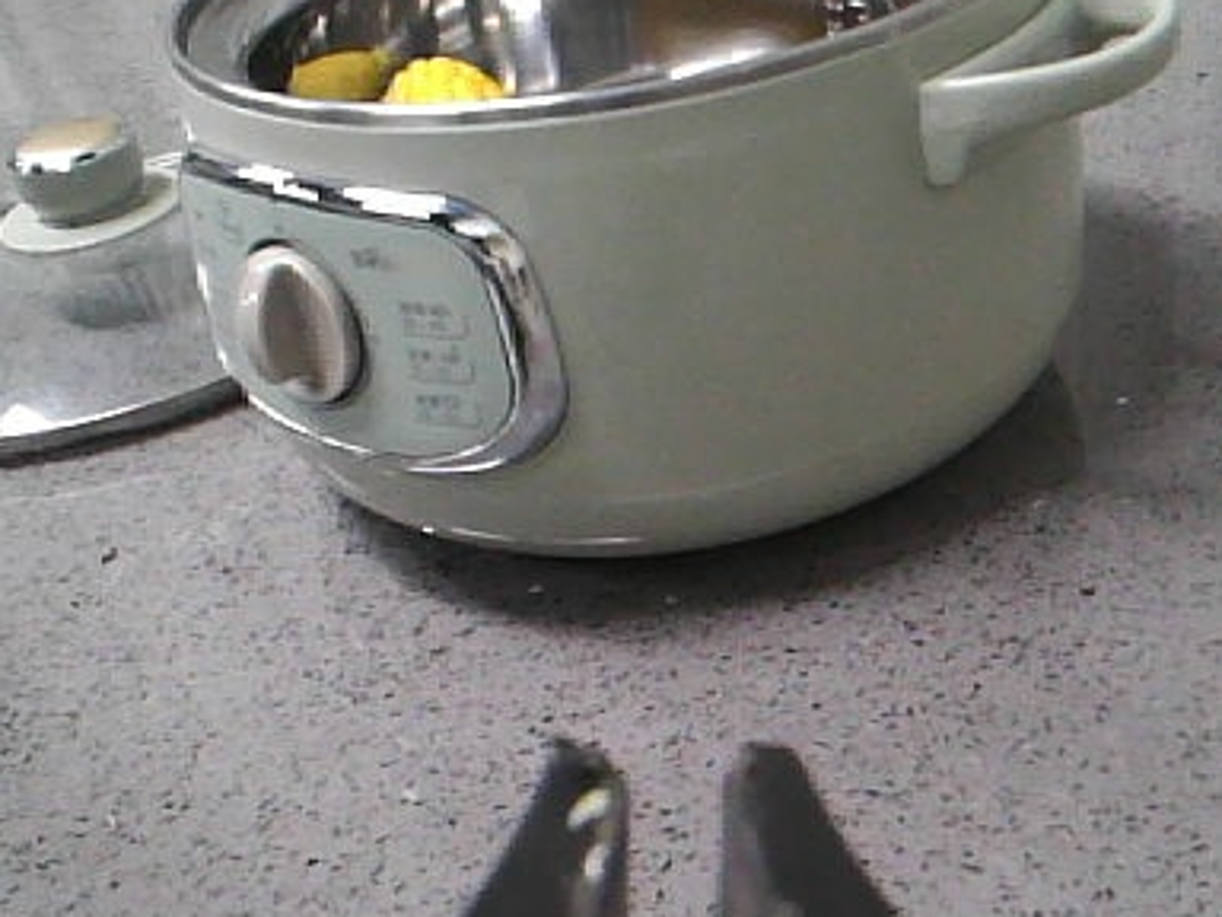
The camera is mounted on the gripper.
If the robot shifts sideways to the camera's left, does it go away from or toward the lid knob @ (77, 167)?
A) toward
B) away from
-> A) toward
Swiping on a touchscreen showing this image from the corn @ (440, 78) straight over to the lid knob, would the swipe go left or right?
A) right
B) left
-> B) left
